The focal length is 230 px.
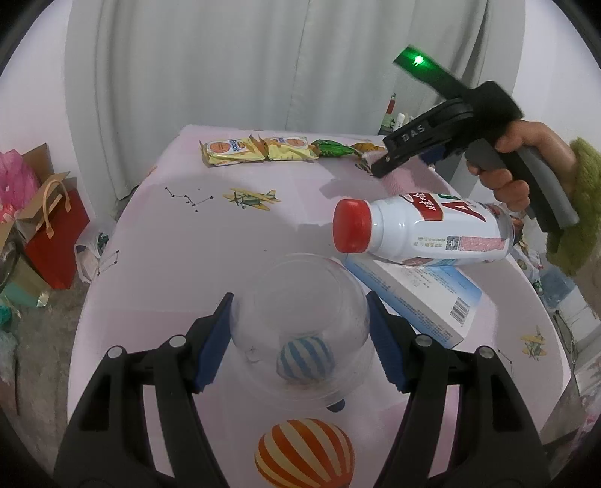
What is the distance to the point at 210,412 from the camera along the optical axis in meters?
0.10

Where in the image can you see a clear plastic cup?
(301, 323)

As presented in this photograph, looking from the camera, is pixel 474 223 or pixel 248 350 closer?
pixel 248 350

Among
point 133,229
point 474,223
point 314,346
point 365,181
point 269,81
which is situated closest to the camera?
point 314,346

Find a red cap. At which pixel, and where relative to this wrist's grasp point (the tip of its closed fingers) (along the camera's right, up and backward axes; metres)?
(352, 226), offset (0.033, 0.044, -0.016)

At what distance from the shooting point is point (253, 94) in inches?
31.27

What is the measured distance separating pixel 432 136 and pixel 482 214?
0.265ft

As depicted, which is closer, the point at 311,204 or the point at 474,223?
the point at 474,223

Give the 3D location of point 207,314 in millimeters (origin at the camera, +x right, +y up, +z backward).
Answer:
(-69, -55, -156)

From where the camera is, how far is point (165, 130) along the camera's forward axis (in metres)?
0.77

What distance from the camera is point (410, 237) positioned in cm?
14.6

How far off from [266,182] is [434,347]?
0.28 m

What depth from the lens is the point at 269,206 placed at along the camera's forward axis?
26.4 cm

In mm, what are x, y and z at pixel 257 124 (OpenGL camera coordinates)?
(-187, 499, -894)

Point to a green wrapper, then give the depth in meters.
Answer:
(332, 148), 0.388 meters

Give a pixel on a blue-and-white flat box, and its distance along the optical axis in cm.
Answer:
[417, 300], 15.9 cm

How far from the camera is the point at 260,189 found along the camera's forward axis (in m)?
0.29

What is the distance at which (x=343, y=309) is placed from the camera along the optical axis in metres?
0.10

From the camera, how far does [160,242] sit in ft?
0.65

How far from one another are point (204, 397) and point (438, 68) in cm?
31.7

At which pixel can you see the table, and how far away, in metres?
(195, 240), 0.207 metres

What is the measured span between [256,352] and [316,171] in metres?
0.30
